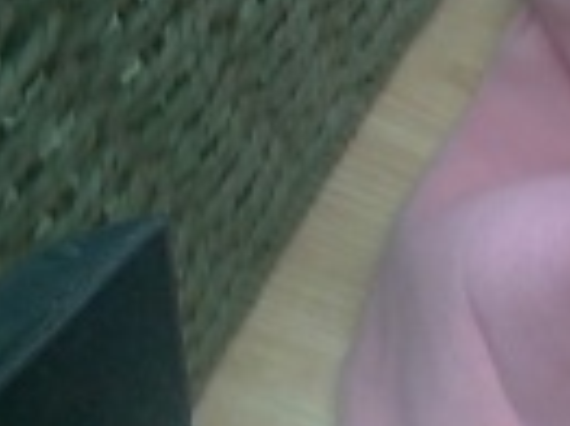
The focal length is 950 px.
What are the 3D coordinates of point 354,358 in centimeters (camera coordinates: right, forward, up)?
(1.5, 19.7, -3.0)

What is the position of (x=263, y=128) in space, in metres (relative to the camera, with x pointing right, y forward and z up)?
(-0.003, 0.194, 0.017)

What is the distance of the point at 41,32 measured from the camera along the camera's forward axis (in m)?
0.132

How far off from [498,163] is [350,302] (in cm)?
4.7

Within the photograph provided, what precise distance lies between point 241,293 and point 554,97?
0.085 meters

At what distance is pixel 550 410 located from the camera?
141mm

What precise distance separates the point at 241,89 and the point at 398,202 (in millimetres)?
58

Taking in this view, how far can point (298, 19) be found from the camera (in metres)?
0.188

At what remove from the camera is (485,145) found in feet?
0.723

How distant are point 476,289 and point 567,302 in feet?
0.063

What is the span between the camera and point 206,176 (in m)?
0.182

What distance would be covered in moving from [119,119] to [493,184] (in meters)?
0.095

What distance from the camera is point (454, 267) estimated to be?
0.157m

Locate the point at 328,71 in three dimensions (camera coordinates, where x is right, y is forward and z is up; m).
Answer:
(0.010, 0.212, 0.031)

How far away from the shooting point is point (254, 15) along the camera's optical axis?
0.175 metres

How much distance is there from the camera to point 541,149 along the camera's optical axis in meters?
0.218

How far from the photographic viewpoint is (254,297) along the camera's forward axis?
217 mm
